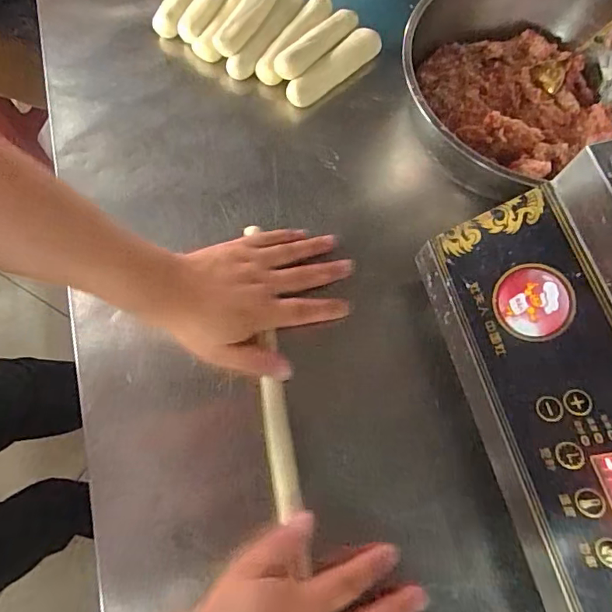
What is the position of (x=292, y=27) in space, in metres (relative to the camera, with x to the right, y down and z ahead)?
(-0.016, -0.327, 0.518)

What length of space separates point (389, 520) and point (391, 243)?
30.5 centimetres

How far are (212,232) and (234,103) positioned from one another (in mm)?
169

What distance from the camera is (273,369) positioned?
1.391ft

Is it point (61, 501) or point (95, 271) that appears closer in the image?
point (95, 271)

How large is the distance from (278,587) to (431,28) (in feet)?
1.868

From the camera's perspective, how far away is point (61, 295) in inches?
52.33

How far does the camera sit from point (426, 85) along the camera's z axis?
48.3 centimetres

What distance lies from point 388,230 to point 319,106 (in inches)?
6.78

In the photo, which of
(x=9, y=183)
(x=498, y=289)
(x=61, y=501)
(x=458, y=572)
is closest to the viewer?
(x=9, y=183)

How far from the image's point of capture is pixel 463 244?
378 mm

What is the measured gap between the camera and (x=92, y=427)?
0.440 metres

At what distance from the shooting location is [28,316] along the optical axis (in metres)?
1.404

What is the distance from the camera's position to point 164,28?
0.520m

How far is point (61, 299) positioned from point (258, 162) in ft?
3.439

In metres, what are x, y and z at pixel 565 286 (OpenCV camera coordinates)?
(0.177, -0.017, 0.335)

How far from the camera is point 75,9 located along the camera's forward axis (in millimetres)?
563

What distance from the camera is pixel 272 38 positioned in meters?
0.513

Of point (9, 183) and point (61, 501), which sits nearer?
point (9, 183)

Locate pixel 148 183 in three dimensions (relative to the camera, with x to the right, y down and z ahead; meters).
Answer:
(-0.165, -0.133, 0.487)

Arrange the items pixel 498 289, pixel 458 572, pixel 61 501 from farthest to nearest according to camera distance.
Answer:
pixel 61 501 → pixel 458 572 → pixel 498 289

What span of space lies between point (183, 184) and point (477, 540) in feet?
1.383

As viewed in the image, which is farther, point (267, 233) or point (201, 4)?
point (201, 4)
